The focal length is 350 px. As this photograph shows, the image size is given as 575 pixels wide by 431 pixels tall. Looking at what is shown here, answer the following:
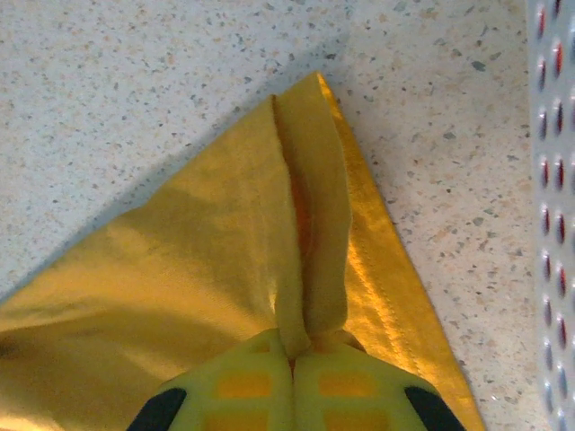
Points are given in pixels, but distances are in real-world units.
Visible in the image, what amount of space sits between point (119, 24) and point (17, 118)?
106mm

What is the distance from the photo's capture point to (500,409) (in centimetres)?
14.1

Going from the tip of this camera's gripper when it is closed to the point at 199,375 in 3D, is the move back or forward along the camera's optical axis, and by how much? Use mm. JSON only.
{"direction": "back", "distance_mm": 25}

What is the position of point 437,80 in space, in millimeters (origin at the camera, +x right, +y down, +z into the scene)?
(57, -53, 134)

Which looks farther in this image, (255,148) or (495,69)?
(255,148)

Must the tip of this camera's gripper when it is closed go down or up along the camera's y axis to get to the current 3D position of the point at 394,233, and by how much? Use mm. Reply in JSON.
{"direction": "up", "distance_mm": 28}

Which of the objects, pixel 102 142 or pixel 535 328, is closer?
pixel 535 328

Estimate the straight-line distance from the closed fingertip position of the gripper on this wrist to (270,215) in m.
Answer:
0.071

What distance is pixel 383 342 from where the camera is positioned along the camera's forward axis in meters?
0.151

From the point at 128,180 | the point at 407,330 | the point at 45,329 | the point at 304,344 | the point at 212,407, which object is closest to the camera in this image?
the point at 212,407

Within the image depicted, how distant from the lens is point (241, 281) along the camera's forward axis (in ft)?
0.553

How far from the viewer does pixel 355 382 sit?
66 millimetres

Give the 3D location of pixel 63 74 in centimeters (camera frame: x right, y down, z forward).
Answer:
(-13.6, -8.8, 21.0)

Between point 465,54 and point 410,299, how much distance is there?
0.098 metres

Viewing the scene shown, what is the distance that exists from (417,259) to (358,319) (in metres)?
0.036

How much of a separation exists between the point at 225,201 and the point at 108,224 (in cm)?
8.1

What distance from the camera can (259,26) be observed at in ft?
0.522

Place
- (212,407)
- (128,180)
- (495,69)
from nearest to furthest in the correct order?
(212,407) < (495,69) < (128,180)

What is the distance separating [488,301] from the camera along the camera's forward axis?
0.451 feet

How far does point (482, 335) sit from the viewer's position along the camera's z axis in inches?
5.50

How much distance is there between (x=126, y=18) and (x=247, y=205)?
12.5 cm

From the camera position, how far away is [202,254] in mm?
174

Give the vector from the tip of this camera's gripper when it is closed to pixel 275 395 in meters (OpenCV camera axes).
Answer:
(-0.004, -0.004, -0.032)

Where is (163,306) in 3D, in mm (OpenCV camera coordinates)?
(-68, 47, 190)

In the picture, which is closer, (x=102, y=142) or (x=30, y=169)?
(x=102, y=142)

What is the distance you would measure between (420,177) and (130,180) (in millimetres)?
156

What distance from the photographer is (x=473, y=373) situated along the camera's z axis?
0.469 ft
